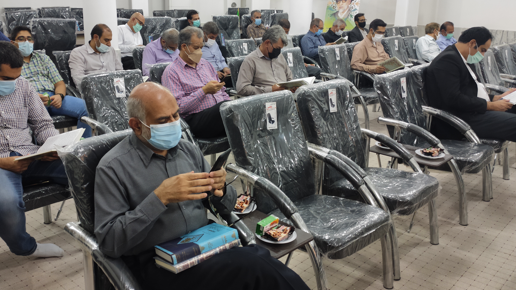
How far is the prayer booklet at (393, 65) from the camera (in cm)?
555.3
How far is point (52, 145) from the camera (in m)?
2.574
